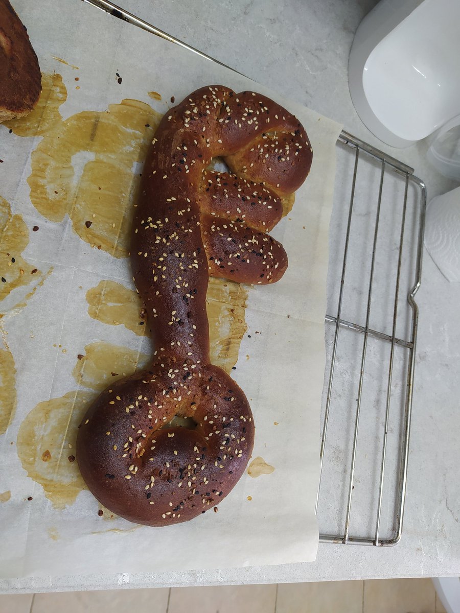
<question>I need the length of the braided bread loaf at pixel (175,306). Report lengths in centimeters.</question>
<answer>35.0 cm</answer>
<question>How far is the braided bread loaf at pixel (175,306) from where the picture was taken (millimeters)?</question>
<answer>581 mm</answer>
